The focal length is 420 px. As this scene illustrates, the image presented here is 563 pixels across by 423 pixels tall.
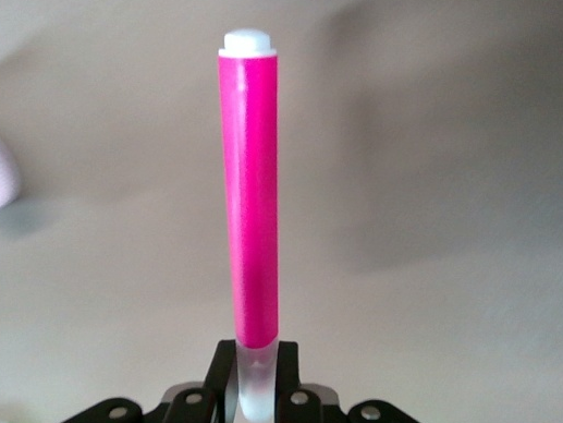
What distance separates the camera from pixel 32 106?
0.731 feet

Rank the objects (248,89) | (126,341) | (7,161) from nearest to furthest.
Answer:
(248,89), (7,161), (126,341)

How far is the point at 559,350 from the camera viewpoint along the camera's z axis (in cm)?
22.3

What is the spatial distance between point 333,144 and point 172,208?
0.105 meters

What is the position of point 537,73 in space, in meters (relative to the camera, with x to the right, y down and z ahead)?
(0.089, -0.048, 0.145)

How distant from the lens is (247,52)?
0.333ft

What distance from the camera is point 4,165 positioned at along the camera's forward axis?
0.845ft

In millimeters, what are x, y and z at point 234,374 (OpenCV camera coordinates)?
(-17, 58, 150)

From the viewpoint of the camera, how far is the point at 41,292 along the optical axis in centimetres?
34.8

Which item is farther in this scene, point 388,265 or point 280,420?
point 388,265

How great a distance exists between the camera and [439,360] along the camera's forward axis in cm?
25.6

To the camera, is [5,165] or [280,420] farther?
[5,165]

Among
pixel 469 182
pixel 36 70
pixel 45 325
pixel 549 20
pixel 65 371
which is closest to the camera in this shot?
pixel 549 20

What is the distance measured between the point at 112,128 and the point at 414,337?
0.205 meters

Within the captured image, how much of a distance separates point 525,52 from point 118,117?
0.179m

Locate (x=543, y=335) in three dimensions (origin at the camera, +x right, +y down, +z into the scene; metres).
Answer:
(0.137, 0.065, 0.219)

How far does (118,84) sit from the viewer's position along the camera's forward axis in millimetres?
199

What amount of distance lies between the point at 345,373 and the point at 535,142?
200 mm

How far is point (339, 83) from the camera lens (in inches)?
6.59

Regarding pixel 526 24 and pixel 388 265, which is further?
pixel 388 265

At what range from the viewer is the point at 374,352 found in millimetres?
269

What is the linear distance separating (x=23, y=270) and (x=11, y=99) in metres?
0.165

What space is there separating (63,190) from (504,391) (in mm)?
297
